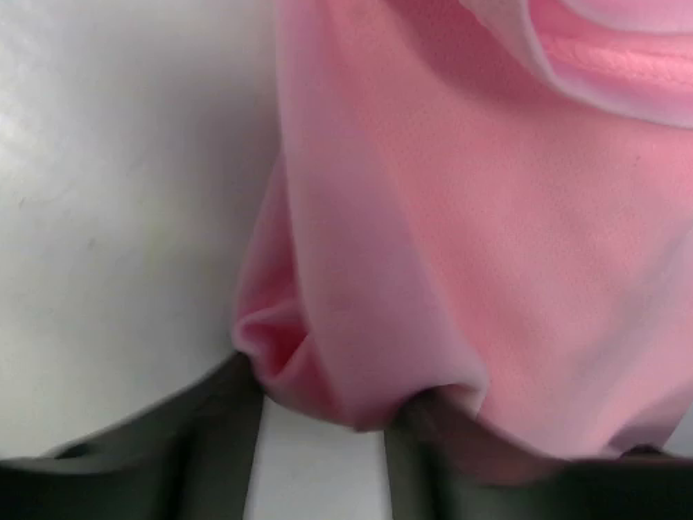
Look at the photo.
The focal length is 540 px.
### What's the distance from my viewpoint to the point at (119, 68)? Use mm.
106 mm

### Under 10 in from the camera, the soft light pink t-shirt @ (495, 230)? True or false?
True

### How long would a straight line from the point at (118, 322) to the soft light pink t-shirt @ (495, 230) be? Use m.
0.099 m

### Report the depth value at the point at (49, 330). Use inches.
4.9 in

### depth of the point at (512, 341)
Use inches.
6.5 in

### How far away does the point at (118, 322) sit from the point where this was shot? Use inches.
5.1 in

